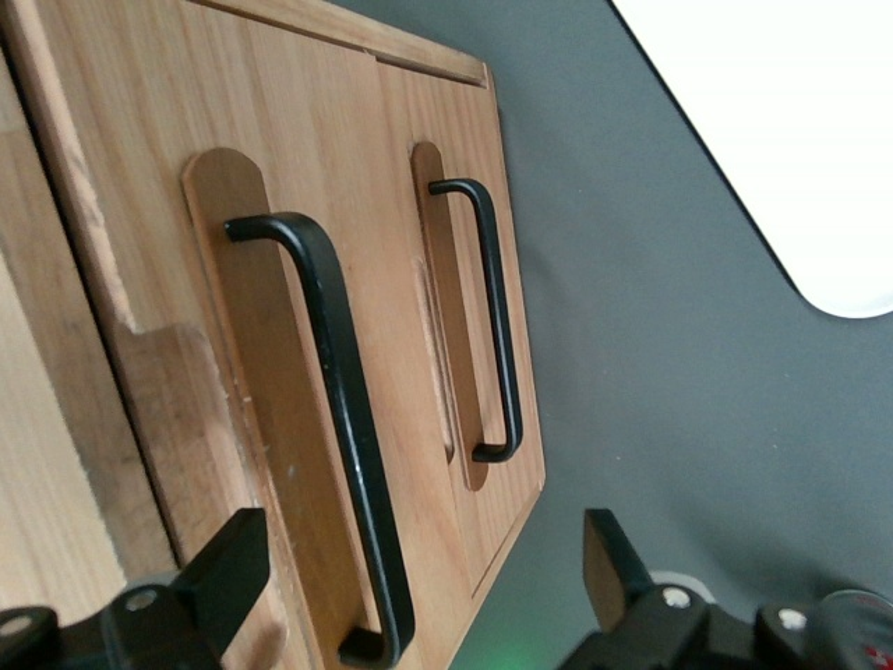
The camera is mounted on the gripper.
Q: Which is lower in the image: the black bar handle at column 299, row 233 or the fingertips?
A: the fingertips
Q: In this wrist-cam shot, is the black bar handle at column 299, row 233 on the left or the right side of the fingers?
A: left
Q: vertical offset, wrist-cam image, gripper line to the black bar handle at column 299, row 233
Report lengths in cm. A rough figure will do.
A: 8 up
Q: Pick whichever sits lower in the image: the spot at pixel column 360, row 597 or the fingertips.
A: the spot at pixel column 360, row 597
